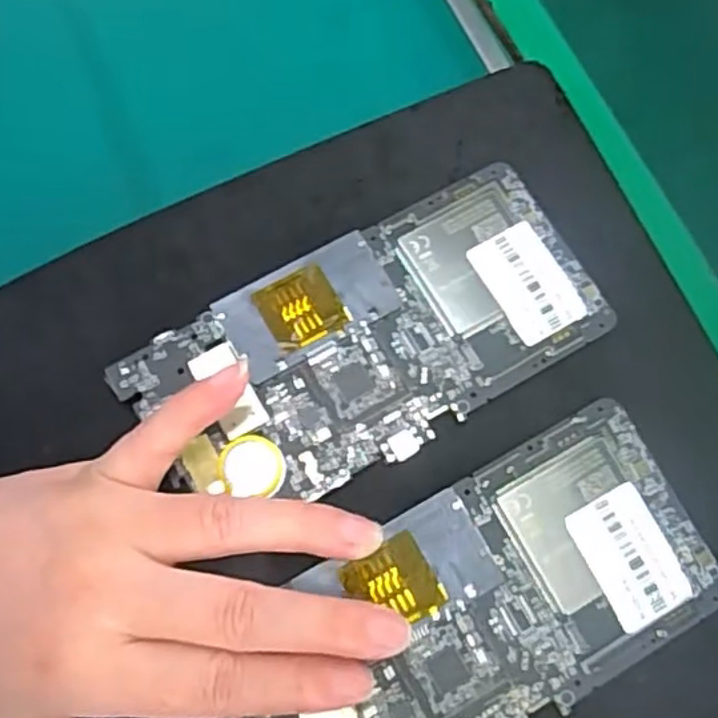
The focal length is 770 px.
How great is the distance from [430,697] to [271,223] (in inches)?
6.46

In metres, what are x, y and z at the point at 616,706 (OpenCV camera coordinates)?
(0.078, 0.105, 0.233)

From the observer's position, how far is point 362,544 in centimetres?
22.5

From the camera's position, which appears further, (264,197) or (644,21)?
(644,21)

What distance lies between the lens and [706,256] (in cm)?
30.6

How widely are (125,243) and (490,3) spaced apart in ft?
0.63

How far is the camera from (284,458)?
0.24m

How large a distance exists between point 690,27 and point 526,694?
0.917ft

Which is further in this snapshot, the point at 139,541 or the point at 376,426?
the point at 376,426

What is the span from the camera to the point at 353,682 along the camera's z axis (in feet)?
0.71

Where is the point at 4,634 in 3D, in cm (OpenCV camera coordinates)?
(-9.4, 7.3, 20.3)

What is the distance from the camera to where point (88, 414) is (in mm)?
261

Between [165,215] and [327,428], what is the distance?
0.321 feet

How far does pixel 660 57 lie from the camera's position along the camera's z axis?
0.33 metres

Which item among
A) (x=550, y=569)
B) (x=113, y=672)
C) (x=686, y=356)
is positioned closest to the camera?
(x=113, y=672)

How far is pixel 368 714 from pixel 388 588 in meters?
0.04

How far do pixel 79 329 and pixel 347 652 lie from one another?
14.3 centimetres

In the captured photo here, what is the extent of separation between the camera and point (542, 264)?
10.40 inches

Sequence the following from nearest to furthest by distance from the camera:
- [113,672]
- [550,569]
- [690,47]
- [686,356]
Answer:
[113,672], [550,569], [686,356], [690,47]

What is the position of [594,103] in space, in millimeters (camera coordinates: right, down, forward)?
(98, -106, 318)

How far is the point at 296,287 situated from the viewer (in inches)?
10.09

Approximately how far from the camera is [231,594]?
8.31 inches

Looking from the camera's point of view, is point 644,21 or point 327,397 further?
point 644,21
